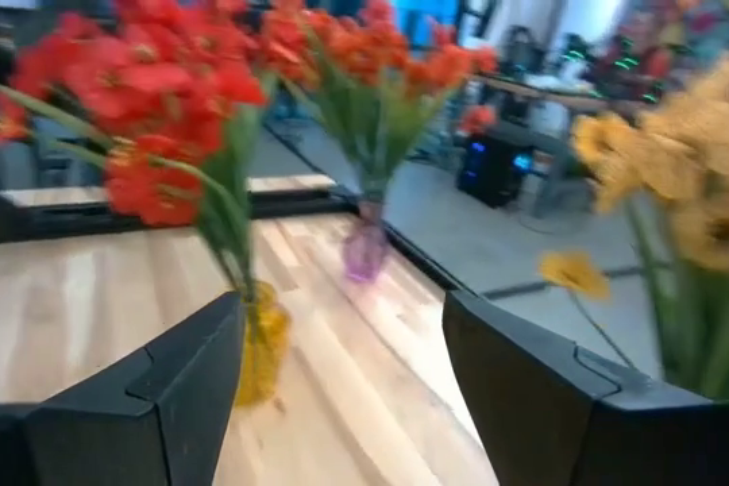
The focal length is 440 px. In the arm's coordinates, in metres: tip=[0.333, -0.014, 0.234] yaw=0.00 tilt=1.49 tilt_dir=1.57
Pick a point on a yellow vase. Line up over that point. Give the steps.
Yellow vase: pixel (266, 348)
Going straight down, the gripper lands: below the picture
Error right in the picture ≈ -0.036 m
Error up in the picture ≈ 0.204 m
Picture right, in the arm's axes = (cos(yaw), sin(yaw)) = (cos(0.00), sin(0.00)) = (1.000, 0.000)
Picture up, in the arm's axes = (-sin(yaw), cos(yaw)) = (0.000, 1.000)
Move = error right × picture right + error up × picture up = -0.036 × (1.000, 0.000) + 0.204 × (0.000, 1.000) = (-0.036, 0.204) m
Target = tip + move = (0.333, -0.014) + (-0.036, 0.204) = (0.297, 0.190) m
Distance to move = √((-0.036)² + 0.204²) = 0.207 m
Lined up to begin with (within 0.02 m)? 0.207 ≥ 0.02, so no
